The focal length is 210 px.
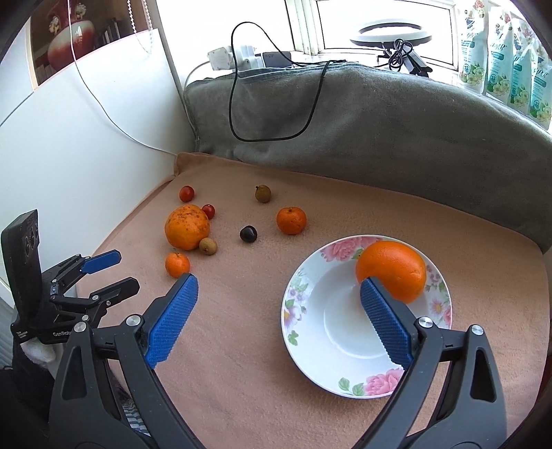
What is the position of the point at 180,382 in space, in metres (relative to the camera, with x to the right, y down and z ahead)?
(-0.108, 0.184, 0.168)

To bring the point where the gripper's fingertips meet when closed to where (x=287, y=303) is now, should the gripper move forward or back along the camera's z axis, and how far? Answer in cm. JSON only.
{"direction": "forward", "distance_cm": 7.0}

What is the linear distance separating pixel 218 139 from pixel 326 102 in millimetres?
281

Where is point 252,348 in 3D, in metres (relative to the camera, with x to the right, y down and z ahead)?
(-0.027, 0.137, 0.194)

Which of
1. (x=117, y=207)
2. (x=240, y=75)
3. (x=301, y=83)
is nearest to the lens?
(x=301, y=83)

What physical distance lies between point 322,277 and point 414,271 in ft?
0.33

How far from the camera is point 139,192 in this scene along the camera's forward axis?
0.42m

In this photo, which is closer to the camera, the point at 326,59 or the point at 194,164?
the point at 194,164

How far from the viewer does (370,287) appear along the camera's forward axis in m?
0.10

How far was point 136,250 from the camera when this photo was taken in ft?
1.09

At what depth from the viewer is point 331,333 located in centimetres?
18.9

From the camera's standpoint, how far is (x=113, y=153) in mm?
336

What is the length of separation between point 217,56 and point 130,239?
40.9 cm

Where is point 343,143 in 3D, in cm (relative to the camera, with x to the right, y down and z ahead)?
(9.1, -10.4, 27.3)

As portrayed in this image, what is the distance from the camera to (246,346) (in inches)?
7.72

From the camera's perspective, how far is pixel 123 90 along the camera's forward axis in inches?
11.74

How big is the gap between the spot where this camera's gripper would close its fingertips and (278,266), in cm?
14.0

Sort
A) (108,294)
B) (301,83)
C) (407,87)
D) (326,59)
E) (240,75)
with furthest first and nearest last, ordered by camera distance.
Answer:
(326,59) → (240,75) → (301,83) → (407,87) → (108,294)

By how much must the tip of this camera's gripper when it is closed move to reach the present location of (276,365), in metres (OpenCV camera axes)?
(-0.002, 0.111, 0.048)

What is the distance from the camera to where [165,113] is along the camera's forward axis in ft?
1.34

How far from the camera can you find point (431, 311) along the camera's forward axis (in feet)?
0.53

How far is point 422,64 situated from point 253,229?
345mm

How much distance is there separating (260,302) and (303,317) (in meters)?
0.06

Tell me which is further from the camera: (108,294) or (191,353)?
(191,353)

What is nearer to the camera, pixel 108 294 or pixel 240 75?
pixel 108 294

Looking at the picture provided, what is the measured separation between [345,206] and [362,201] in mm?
28

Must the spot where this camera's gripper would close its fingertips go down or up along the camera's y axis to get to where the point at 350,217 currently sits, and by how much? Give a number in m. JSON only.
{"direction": "up", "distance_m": 0.038}
